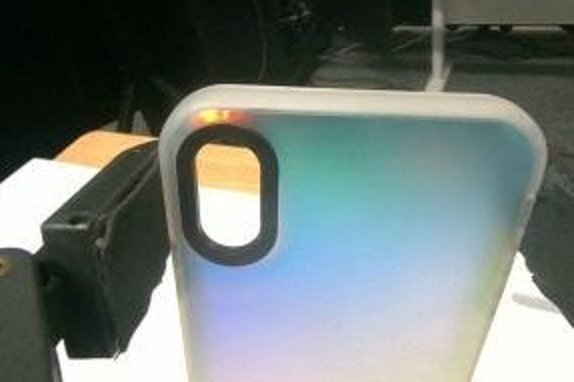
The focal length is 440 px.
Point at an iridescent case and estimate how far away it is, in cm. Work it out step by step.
Pixel: (353, 297)
Edge pixels: (171, 234), (521, 234)
Size in pixels = 521 - 171 = 350 px
Physical size ≈ 6.6 cm
Distance = focal length * physical size / size in pixels = 440 * 6.6 / 350 = 8.3 cm
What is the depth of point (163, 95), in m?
1.607
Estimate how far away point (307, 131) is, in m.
0.074
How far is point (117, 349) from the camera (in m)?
0.072
